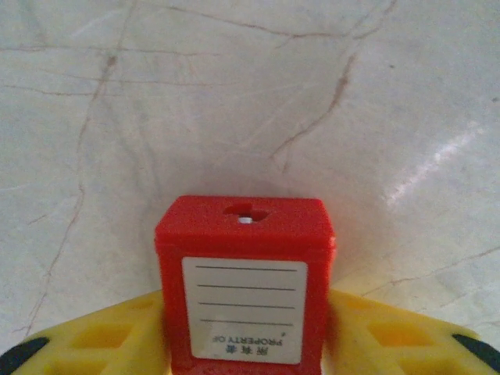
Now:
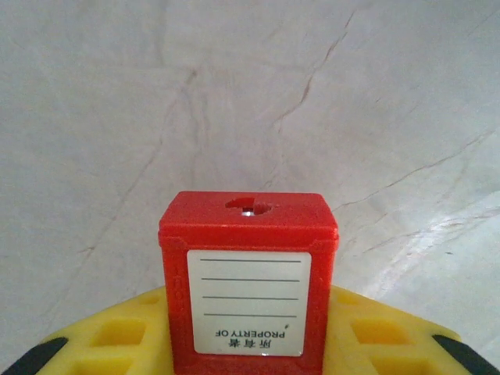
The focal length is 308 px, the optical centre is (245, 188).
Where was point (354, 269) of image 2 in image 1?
hidden
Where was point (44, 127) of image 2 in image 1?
out of view
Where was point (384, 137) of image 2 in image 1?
[488, 174]
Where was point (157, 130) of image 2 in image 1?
[72, 170]
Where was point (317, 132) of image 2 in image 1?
[356, 167]
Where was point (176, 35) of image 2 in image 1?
out of view
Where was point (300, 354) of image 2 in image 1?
moved
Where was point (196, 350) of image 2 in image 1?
moved
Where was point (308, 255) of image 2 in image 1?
moved
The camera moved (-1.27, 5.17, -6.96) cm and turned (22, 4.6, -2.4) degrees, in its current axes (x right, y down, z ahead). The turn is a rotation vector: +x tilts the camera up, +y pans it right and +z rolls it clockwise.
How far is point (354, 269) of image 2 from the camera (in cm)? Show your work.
Same point in image 1: hidden, so can't triangulate
Depth by eye ≈ 14.3 cm
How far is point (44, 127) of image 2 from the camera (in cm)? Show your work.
Same point in image 1: out of view, so can't triangulate
Depth by eye ≈ 14.6 cm
